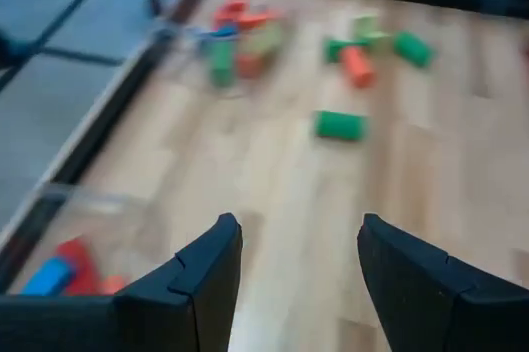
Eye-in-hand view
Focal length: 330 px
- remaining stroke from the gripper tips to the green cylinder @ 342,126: 29.8 centimeters
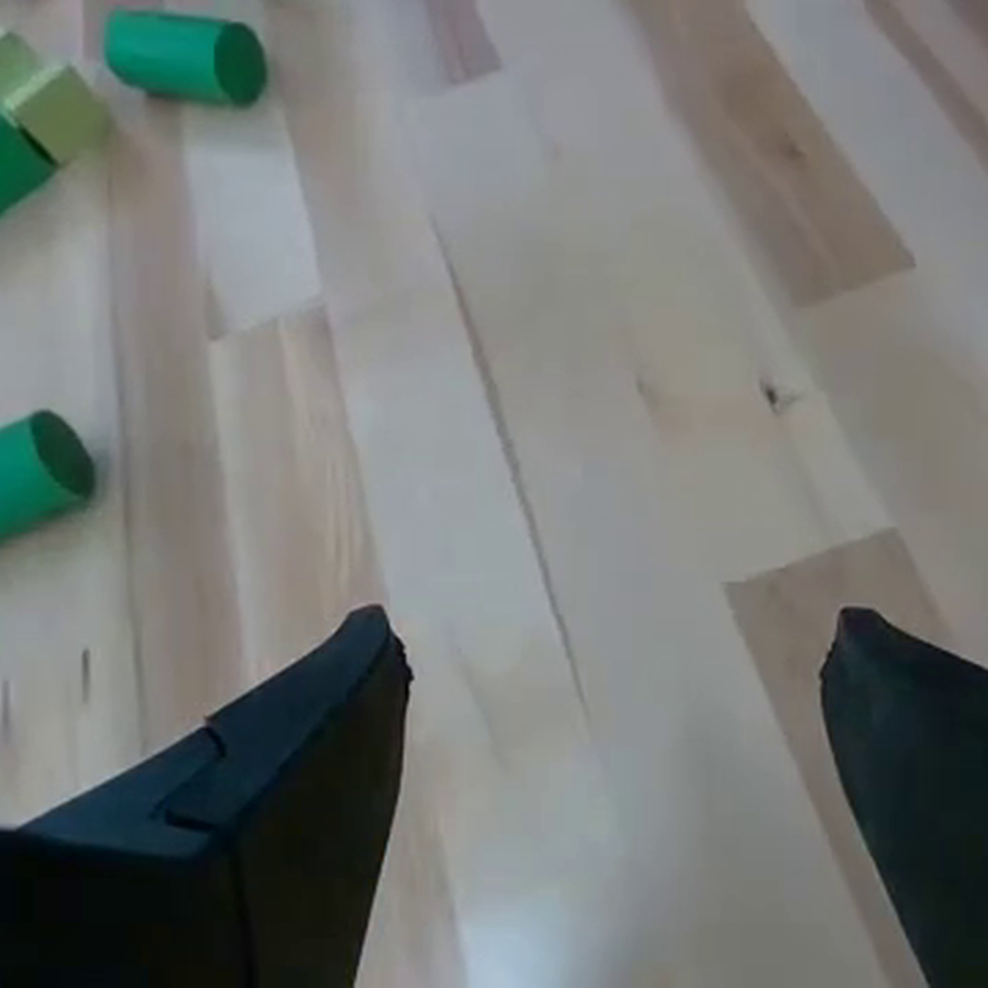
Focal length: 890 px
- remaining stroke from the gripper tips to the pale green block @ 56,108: 29.3 centimeters
